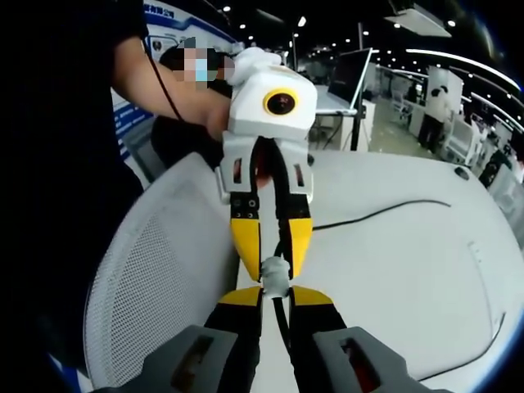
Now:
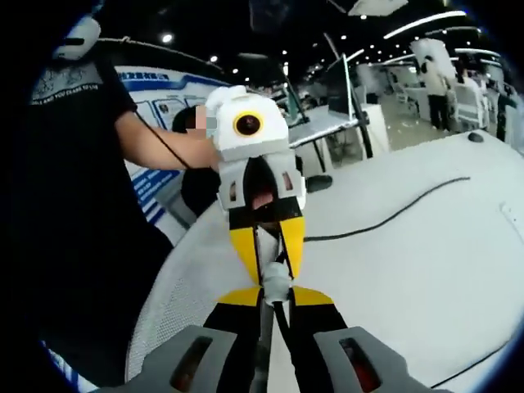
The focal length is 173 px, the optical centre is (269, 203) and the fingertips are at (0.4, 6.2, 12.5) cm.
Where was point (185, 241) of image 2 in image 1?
[151, 193]
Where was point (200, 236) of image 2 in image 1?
[169, 190]
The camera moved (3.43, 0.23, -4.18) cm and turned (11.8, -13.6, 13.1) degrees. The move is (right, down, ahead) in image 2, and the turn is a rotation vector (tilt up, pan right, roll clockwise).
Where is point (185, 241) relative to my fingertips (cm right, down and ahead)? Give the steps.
Same point in image 1: (151, 193)
Lens distortion: too large to triangulate
Depth ≈ 27.3 cm
Right of the camera ≈ -14.7 cm
Down from the camera ≈ 6.6 cm
Offset = (right, down, depth) - fingertips = (-14.7, 6.6, 27.3) - (0.4, 6.2, 12.5) = (-15.1, 0.4, 14.8) cm
Between the fingers? no
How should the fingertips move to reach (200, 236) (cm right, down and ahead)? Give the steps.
Same point in image 1: (169, 190)
Lens distortion: too large to triangulate
Depth ≈ 29.8 cm
Right of the camera ≈ -12.8 cm
Down from the camera ≈ 6.1 cm
Offset = (right, down, depth) - fingertips = (-12.8, 6.1, 29.8) - (0.4, 6.2, 12.5) = (-13.2, -0.1, 17.3) cm
Between the fingers? no
